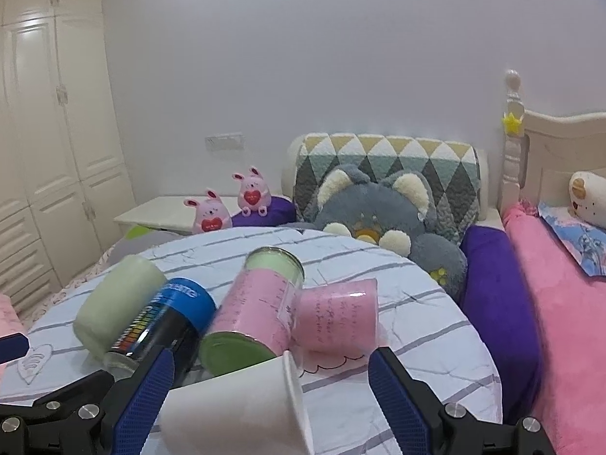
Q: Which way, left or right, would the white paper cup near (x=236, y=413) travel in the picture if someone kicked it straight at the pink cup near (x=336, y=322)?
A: right
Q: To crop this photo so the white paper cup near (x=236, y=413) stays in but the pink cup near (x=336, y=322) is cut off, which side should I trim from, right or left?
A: right
